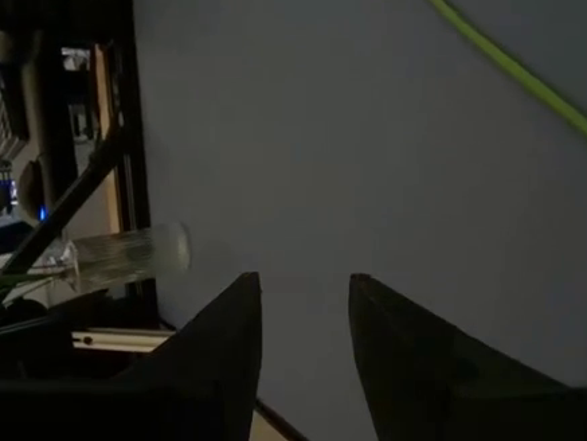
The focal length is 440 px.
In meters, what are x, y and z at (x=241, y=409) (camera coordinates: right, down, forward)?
(-0.009, 0.033, 0.076)

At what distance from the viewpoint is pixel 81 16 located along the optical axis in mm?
454

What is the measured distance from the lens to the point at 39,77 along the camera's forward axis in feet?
2.419

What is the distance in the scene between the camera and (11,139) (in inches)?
34.70

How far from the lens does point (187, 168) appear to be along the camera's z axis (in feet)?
1.400

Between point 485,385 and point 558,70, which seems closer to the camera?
point 485,385

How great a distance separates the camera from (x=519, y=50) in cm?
17.3

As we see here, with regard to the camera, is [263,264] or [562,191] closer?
[562,191]

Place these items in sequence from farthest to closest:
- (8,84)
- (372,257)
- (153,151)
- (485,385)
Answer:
(8,84), (153,151), (372,257), (485,385)

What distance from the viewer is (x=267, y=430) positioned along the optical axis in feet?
1.232

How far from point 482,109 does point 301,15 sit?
133mm

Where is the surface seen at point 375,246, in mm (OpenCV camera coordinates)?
(45, 15, 250)

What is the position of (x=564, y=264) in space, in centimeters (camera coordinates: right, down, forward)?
(10.4, 1.7, 17.4)

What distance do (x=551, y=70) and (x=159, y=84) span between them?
0.378 meters

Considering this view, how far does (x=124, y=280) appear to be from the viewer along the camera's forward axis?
419 mm

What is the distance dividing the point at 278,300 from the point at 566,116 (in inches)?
8.96

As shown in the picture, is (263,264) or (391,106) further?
(263,264)

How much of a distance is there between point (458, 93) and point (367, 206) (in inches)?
3.08

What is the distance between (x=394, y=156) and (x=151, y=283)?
0.408 metres

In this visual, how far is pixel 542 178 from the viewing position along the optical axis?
6.90 inches

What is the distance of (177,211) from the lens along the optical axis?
0.461 metres

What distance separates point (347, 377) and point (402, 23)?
0.210m

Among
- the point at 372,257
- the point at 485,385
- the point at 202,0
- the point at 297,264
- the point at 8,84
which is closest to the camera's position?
the point at 485,385
